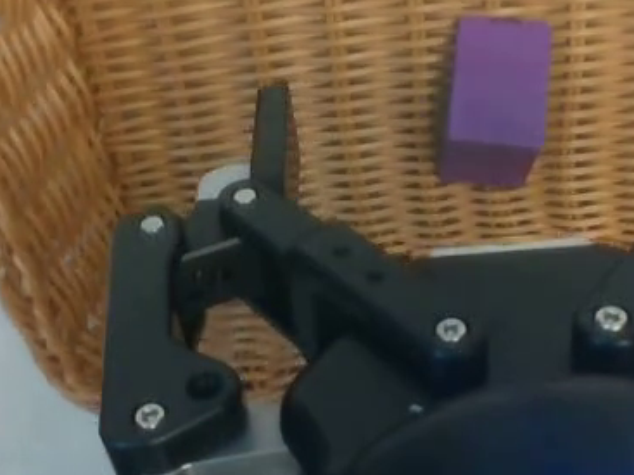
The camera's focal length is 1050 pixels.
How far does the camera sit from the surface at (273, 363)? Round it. 15 in
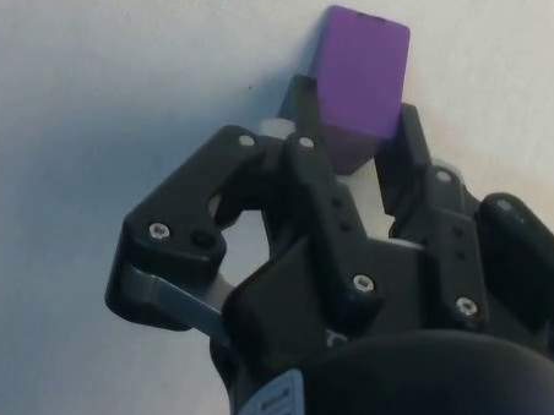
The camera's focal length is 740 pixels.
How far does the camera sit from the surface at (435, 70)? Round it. 11 in
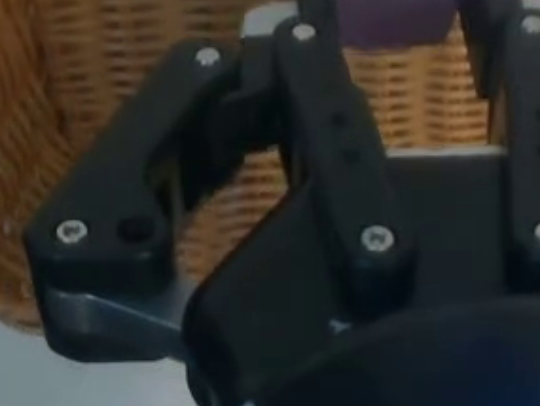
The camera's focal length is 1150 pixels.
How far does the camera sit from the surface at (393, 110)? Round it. 15 in
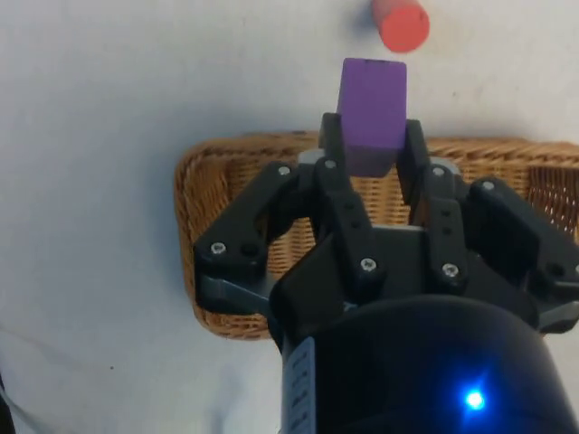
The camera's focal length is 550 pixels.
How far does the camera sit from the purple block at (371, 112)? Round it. 9 in
